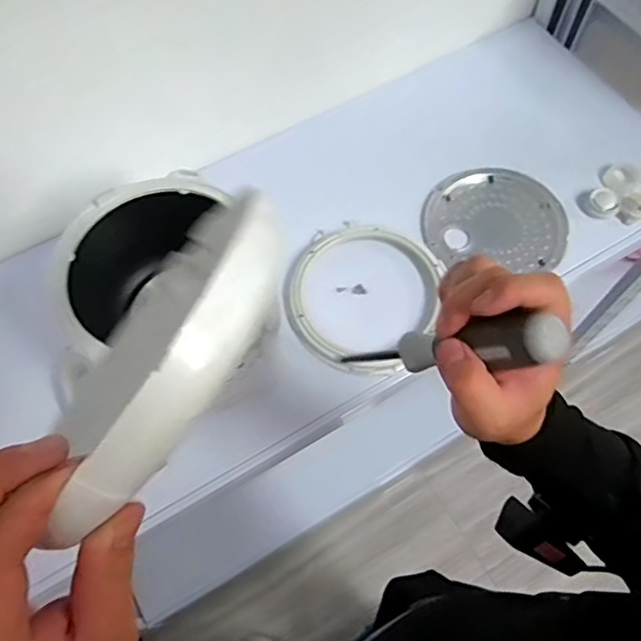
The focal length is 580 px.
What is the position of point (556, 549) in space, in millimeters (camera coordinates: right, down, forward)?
(175, 170, 433)

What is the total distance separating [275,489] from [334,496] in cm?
13.8

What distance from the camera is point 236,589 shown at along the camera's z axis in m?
1.499

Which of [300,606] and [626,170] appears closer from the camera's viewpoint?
[626,170]

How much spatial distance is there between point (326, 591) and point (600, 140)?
4.133 ft

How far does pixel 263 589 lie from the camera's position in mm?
1525

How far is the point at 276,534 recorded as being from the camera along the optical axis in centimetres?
135.4

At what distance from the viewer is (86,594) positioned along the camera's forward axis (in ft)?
0.748

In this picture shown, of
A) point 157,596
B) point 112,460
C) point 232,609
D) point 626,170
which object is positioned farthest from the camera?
point 232,609

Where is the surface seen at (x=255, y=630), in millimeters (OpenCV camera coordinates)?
(-165, 786, 1478)

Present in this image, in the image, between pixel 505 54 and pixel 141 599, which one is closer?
pixel 505 54

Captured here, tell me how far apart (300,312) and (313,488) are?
745 mm

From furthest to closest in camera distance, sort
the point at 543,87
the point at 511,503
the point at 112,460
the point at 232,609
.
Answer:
the point at 232,609
the point at 543,87
the point at 511,503
the point at 112,460

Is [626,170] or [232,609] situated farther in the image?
[232,609]

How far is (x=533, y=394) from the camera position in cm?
33.7

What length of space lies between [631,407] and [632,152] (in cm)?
139.4

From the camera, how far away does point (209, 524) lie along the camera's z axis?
133.1 centimetres

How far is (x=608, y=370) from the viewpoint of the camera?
201.1cm

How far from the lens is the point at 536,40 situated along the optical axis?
969 millimetres

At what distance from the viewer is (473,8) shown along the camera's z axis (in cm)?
96.2

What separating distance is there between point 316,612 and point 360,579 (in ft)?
0.469

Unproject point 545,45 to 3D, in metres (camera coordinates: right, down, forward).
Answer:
(0.372, -0.455, 0.965)

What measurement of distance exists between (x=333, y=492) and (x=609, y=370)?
119.7cm
